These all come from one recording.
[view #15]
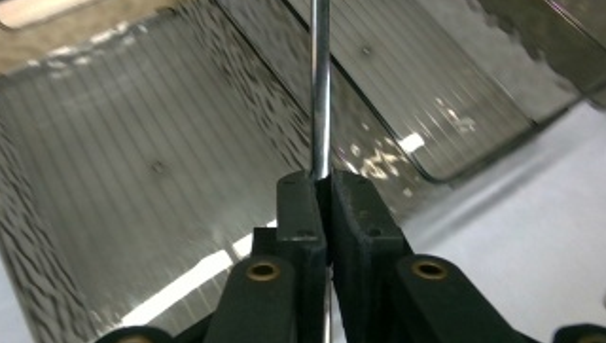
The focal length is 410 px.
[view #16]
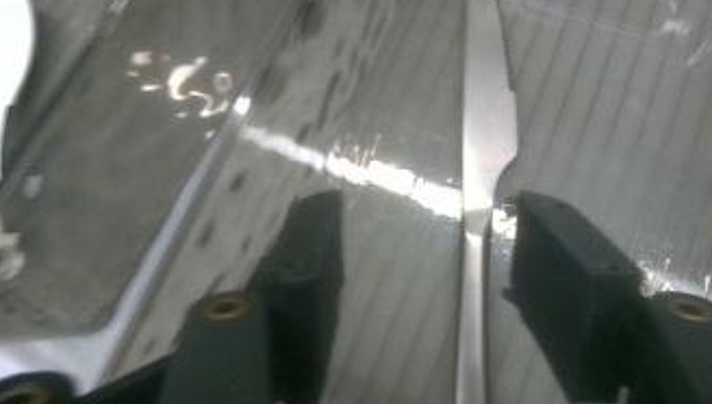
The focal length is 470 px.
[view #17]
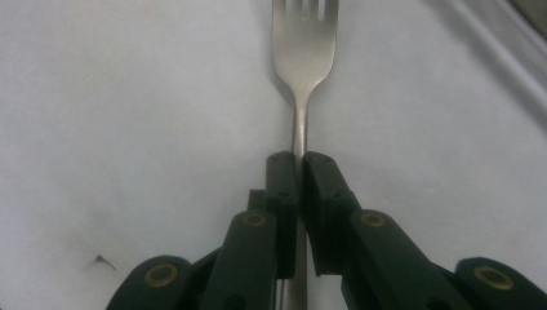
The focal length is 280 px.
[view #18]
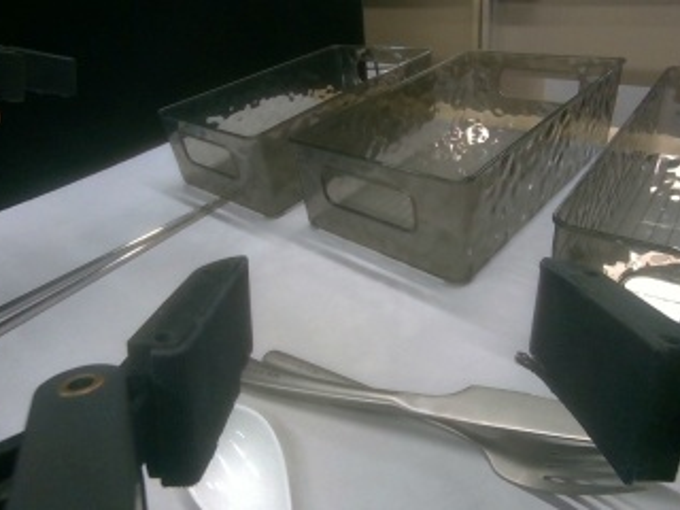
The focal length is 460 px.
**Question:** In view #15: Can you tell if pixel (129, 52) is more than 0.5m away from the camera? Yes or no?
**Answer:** no

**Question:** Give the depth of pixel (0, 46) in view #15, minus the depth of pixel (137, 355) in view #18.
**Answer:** 0.201m

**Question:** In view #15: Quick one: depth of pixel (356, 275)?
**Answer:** 0.077m

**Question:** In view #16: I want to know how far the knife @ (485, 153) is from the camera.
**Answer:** 0.183m

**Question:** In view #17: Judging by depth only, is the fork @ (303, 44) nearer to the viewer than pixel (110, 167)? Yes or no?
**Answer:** yes

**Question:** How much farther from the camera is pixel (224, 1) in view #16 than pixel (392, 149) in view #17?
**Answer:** 0.052m

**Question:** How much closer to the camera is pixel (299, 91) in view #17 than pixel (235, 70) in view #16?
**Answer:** 0.102m

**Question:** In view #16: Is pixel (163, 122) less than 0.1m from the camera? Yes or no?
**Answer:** no

